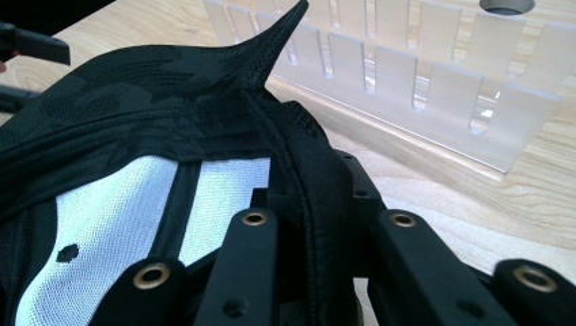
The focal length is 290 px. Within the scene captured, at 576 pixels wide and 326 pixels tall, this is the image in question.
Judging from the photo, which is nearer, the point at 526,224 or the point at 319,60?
the point at 526,224

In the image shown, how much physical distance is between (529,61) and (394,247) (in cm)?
22.2

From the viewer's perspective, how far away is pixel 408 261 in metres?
0.058

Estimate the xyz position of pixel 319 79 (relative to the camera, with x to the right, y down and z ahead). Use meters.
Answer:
(0.031, -0.073, 0.254)

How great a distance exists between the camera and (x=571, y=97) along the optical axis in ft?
0.727

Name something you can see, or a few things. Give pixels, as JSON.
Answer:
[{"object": "clear slotted rack", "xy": [408, 82]}]

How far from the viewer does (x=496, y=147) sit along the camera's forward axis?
188 mm

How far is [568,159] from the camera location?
7.63 inches

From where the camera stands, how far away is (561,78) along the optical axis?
0.648 ft

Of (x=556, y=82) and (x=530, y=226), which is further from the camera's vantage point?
(x=556, y=82)

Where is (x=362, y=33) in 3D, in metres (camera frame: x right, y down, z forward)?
(0.072, -0.120, 0.269)

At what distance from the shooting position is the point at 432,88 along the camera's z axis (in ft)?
0.611

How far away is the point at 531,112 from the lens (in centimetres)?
15.6

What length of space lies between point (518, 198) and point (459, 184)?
3.4cm

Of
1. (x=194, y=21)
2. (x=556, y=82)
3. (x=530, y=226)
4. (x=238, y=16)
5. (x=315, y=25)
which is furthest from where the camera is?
(x=194, y=21)

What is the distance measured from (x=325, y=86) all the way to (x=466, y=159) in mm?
124

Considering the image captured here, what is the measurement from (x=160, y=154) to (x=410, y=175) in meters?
0.170

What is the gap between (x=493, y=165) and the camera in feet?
0.657
